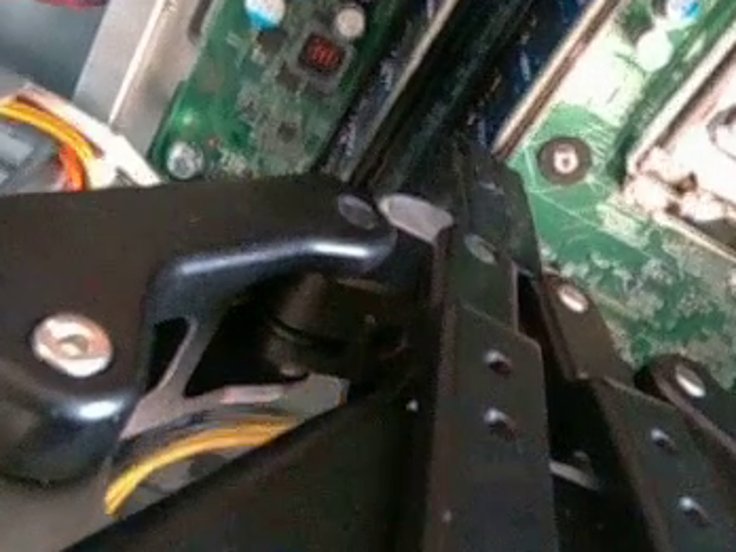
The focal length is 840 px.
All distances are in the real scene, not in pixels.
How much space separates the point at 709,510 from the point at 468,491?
0.030 meters

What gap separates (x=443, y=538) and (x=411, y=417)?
0.024m

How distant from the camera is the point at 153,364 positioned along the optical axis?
100 mm

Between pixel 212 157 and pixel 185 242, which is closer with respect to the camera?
pixel 185 242

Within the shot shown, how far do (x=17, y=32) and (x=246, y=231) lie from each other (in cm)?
11.9

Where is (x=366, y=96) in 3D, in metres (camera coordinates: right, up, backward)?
(0.000, 0.035, -0.163)

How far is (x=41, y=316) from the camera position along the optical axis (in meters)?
0.077

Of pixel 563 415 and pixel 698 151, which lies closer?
pixel 563 415

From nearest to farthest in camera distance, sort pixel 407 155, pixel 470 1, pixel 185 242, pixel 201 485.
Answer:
pixel 201 485 < pixel 185 242 < pixel 470 1 < pixel 407 155

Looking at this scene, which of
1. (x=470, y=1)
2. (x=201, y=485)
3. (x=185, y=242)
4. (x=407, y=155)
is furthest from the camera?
(x=407, y=155)

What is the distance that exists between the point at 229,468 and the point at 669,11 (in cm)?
13.2

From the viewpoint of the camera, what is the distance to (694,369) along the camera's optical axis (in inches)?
4.95

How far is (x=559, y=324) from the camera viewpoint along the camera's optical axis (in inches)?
4.79

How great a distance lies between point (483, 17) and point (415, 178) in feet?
0.124

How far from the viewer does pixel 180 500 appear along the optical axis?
0.235 feet

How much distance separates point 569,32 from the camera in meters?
0.152

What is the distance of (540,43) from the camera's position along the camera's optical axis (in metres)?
0.159

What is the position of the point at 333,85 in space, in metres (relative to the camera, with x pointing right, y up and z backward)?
(-0.007, 0.039, -0.173)

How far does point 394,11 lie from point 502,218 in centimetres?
4.8

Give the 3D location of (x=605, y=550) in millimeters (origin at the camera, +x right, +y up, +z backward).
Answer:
(25, -28, -86)

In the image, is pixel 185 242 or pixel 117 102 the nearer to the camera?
pixel 185 242

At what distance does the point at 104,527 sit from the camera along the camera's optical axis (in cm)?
6.9

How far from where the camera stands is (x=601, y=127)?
0.180 meters
